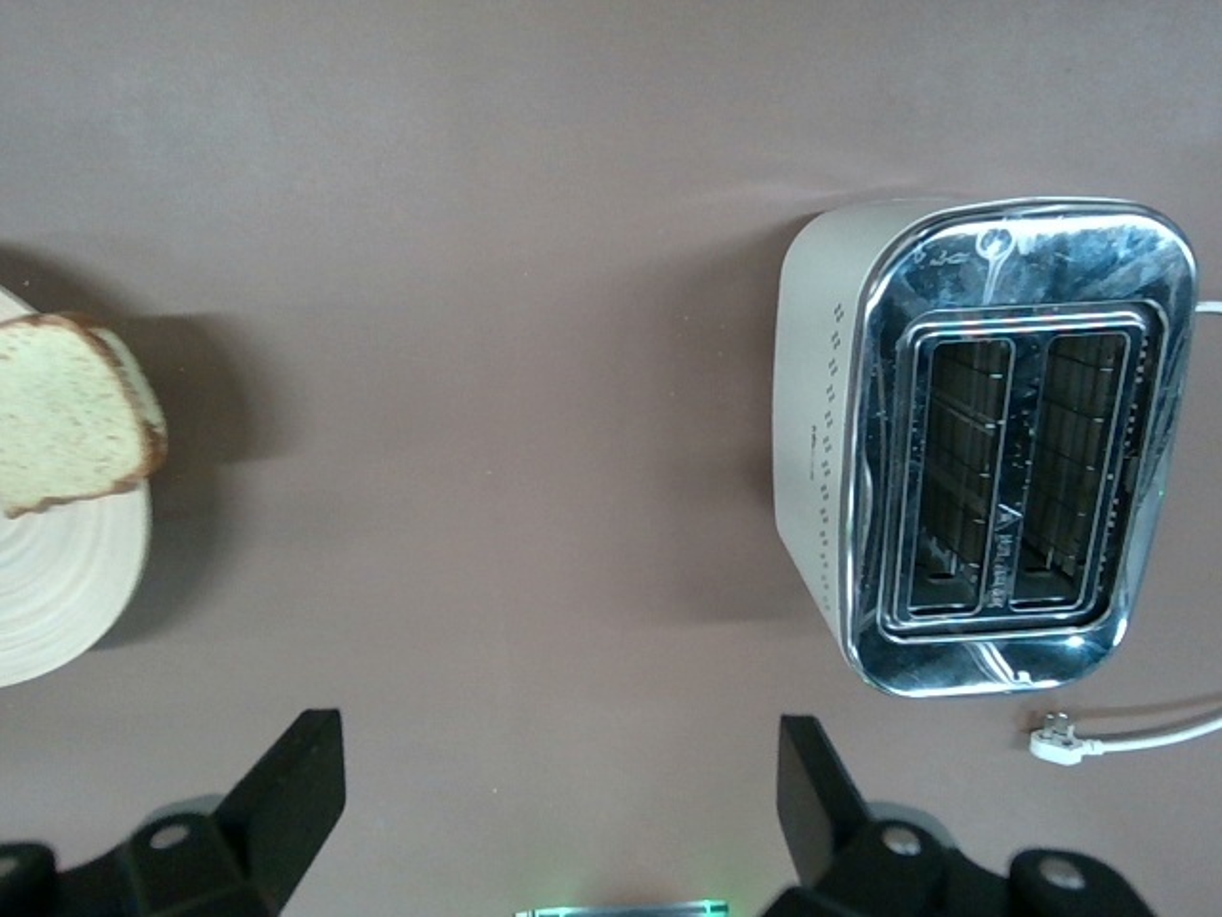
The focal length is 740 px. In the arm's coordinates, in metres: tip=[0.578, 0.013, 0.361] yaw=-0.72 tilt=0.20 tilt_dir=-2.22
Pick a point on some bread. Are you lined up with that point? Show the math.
Bread: pixel (83, 425)
Where the gripper would land: (586, 387)
Offset right in the image ≈ -0.315 m
Offset up in the image ≈ -0.009 m
Image right, in the arm's axes = (cos(yaw), sin(yaw)) = (cos(-0.72), sin(-0.72)) = (0.752, -0.659)
Image up, in the arm's axes = (-sin(yaw), cos(yaw)) = (0.659, 0.752)
Move = offset right · image right + offset up · image up = -0.315 · (0.752, -0.659) + (-0.009) · (0.659, 0.752) = (-0.243, 0.201) m
New position = tip + move = (0.578, 0.013) + (-0.243, 0.201) = (0.335, 0.214) m
Distance to move = √((-0.243)² + 0.201²) = 0.315 m
Lined up (within 0.02 m)? 0.315 ≥ 0.02, so no
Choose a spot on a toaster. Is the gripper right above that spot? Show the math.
Toaster: pixel (982, 358)
Where the gripper would land: (586, 387)
Offset right in the image ≈ 0.187 m
Offset up in the image ≈ 0.047 m
Image right, in the arm's axes = (cos(yaw), sin(yaw)) = (cos(-0.72), sin(-0.72)) = (0.752, -0.659)
Image up, in the arm's axes = (-sin(yaw), cos(yaw)) = (0.659, 0.752)
Move = offset right · image right + offset up · image up = 0.187 · (0.752, -0.659) + 0.047 · (0.659, 0.752) = (0.172, -0.088) m
New position = tip + move = (0.578, 0.013) + (0.172, -0.088) = (0.750, -0.075) m
Distance to move = √(0.172² + (-0.088)²) = 0.193 m
Lined up (within 0.02 m)? 0.193 ≥ 0.02, so no
